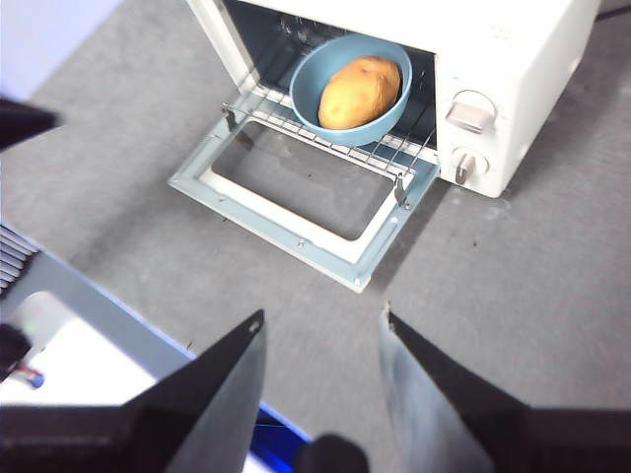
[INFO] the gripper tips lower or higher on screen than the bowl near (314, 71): lower
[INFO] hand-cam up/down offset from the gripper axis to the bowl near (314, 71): up: 6.4cm
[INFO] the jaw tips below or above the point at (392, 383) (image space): above
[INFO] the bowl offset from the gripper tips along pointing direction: 37.5cm
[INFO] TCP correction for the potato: right: 3.5cm and up: 4.6cm
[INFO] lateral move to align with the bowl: left: 0.9cm
